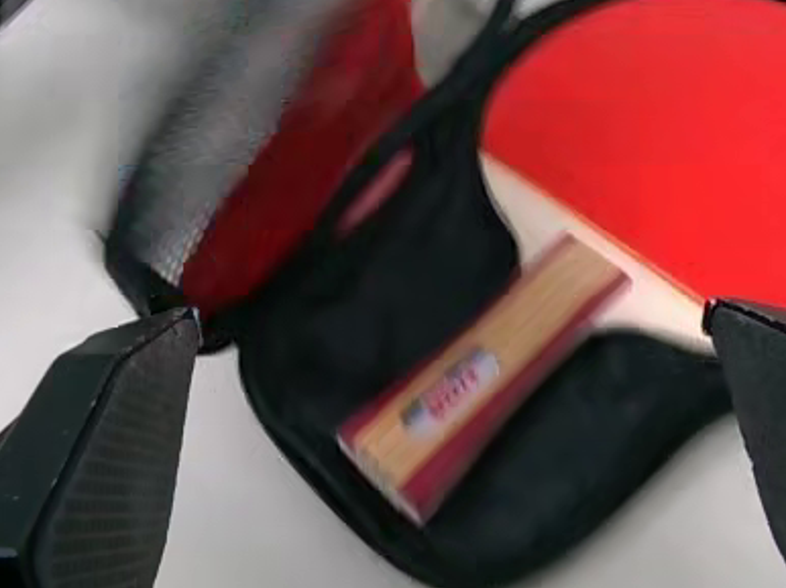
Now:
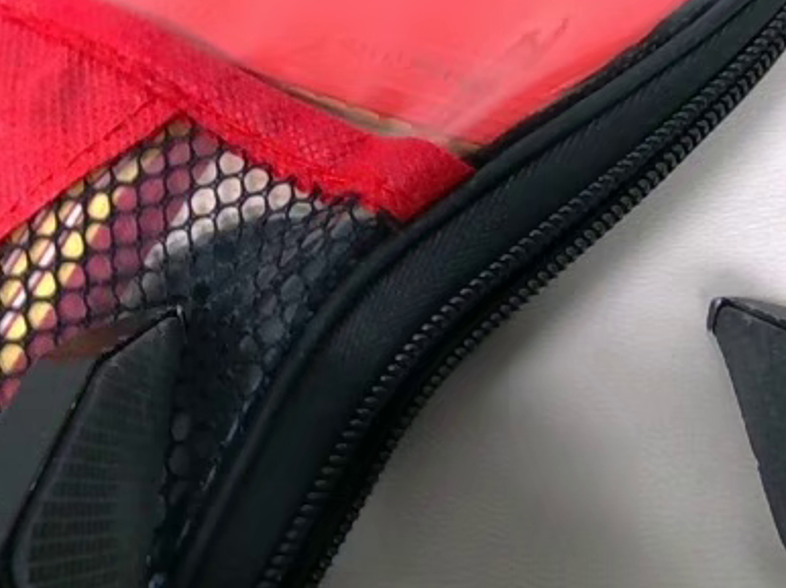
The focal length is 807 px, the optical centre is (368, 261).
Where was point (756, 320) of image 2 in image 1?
on the gripper
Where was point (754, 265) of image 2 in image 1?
hidden
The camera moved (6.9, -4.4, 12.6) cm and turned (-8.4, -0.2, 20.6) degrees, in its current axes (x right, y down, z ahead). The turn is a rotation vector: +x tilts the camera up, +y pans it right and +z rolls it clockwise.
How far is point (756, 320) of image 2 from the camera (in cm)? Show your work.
In image 1: it moves with the camera, so can't triangulate
Depth by eye ≈ 9.1 cm
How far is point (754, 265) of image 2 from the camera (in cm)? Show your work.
In image 1: hidden, so can't triangulate
Depth by eye ≈ 11.0 cm
